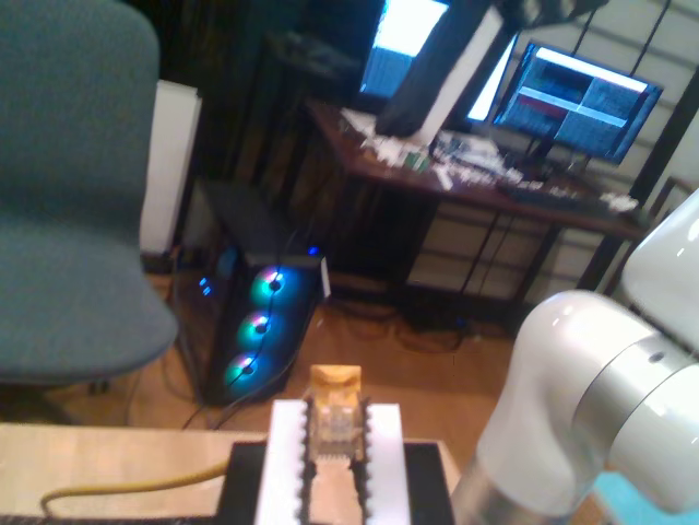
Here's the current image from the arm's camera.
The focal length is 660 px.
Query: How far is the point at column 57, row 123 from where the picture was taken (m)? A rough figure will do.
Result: 1.31 m
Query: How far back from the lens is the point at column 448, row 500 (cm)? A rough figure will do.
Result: 12 cm
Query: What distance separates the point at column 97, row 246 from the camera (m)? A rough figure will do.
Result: 1.48 m
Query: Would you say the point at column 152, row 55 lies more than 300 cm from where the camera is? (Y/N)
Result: N
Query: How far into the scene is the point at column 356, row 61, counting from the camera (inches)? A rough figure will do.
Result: 87 in
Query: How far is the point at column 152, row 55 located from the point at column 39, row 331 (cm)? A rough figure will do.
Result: 57 cm
